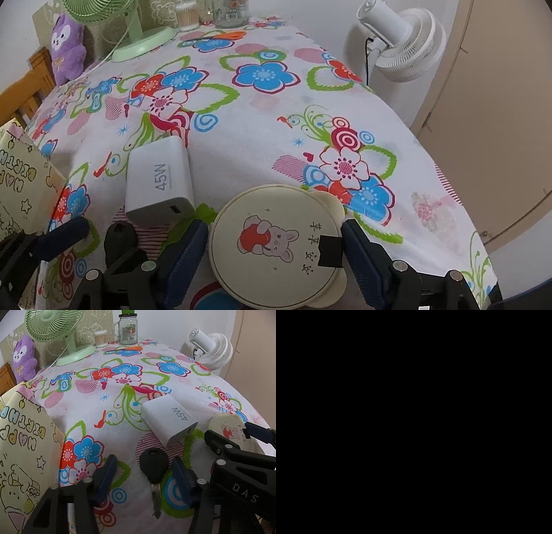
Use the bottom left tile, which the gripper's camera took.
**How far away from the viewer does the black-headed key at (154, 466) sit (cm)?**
11.3 centimeters

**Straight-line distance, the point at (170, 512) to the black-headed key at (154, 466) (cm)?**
5.2 centimeters

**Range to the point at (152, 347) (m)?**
0.375 meters

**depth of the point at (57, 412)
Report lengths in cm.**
17.6 centimeters

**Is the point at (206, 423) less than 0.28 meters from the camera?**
Yes

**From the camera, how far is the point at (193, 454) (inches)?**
4.9 inches

